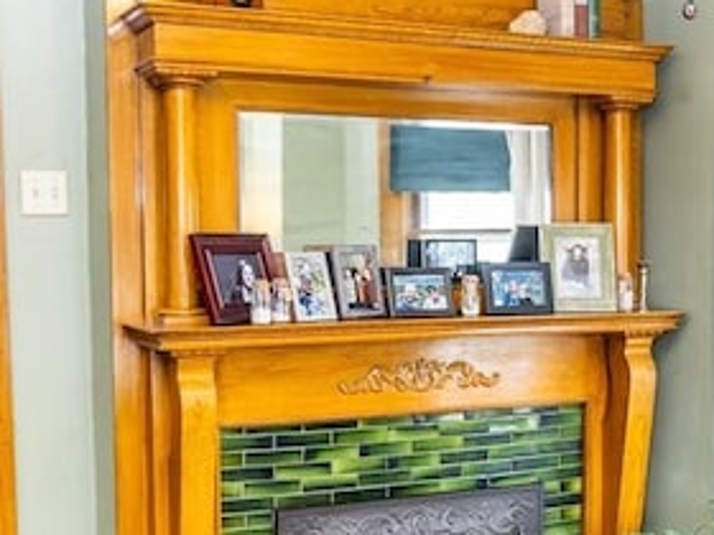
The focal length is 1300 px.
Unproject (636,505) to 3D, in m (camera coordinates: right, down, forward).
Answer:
(0.70, 0.60, 3.17)

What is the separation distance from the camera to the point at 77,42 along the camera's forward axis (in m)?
3.05

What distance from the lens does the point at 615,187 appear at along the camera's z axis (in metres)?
3.22

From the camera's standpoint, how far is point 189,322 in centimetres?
282

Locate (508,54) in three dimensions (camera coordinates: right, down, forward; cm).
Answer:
(35, -49, 302)

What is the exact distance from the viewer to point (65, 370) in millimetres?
3043

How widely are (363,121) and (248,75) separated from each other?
0.31 metres

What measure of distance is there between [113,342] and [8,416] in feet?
1.12

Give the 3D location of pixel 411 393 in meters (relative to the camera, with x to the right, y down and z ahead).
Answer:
(0.13, 0.30, 3.04)

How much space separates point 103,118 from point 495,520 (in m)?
1.31

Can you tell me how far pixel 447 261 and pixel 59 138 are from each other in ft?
3.04

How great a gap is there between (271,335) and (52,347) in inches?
23.6

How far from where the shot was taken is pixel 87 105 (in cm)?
303

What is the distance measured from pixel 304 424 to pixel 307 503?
0.18 meters

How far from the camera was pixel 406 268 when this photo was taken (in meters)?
3.03

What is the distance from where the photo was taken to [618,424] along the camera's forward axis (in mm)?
3173

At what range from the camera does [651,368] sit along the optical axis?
3133 millimetres

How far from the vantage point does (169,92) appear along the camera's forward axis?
2.78m
